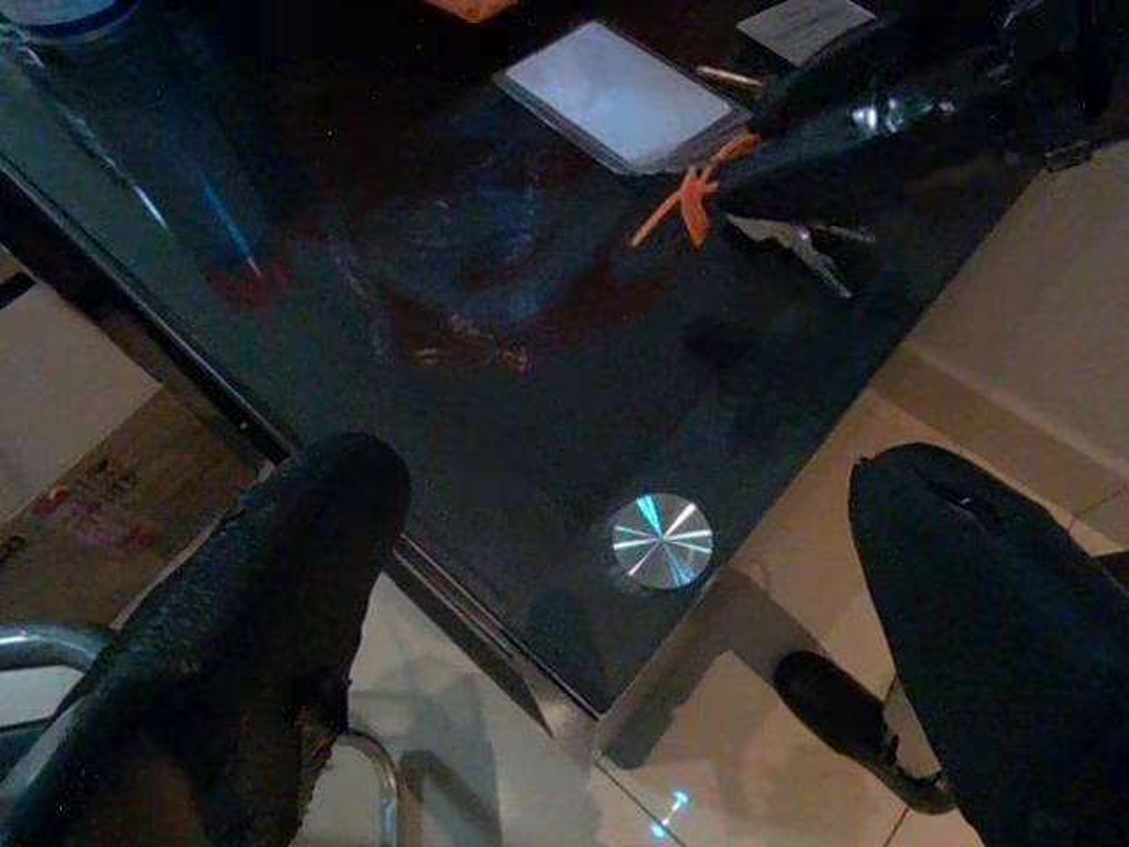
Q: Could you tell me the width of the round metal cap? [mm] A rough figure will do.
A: 30
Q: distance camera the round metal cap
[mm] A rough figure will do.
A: 204
